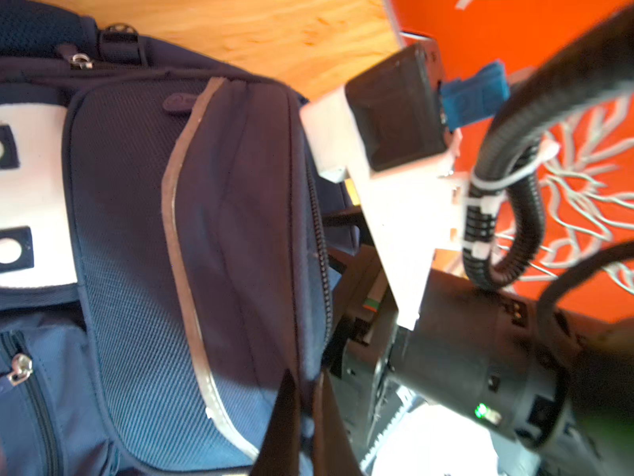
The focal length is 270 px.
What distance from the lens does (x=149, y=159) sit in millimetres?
141

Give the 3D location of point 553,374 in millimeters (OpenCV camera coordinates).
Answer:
(80, 43, 96)

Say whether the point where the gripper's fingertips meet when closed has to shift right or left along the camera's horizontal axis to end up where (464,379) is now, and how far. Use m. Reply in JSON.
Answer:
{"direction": "right", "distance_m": 0.061}

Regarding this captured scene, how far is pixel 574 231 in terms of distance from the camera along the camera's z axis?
0.503 m

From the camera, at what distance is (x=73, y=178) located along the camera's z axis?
5.49 inches

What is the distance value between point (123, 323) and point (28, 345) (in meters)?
0.086

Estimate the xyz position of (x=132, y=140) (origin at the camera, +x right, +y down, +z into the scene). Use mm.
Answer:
(-103, -51, 143)

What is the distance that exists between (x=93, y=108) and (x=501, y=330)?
23.0 centimetres

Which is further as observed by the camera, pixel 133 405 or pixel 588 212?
pixel 588 212

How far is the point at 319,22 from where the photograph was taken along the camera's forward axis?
15.02 inches

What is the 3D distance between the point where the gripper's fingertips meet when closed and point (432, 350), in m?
0.054

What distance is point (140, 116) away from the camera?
0.481 ft

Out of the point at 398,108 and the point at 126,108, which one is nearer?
the point at 398,108

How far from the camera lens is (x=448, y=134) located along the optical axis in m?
0.075

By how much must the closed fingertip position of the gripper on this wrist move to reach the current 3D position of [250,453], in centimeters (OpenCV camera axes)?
(-2.3, 3.7, 1.8)

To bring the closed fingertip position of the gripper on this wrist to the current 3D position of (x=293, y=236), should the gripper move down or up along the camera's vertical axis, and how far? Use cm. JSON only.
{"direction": "up", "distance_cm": 4.8}

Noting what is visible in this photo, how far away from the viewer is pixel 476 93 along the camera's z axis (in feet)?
0.226

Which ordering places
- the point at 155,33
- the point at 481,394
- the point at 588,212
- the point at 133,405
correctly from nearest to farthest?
the point at 481,394
the point at 133,405
the point at 155,33
the point at 588,212

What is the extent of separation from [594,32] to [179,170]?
0.422 ft

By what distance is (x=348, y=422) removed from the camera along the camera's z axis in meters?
0.112

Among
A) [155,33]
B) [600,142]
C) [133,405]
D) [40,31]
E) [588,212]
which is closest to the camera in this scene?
[133,405]

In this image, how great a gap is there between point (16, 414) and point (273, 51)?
0.404 metres

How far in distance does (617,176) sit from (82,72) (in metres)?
0.666

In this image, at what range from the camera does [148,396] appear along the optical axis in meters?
0.132

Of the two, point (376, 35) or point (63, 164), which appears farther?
point (376, 35)

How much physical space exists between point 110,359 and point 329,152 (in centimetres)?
15.0

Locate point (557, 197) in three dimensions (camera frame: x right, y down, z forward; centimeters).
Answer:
(42.5, -6.8, 49.3)
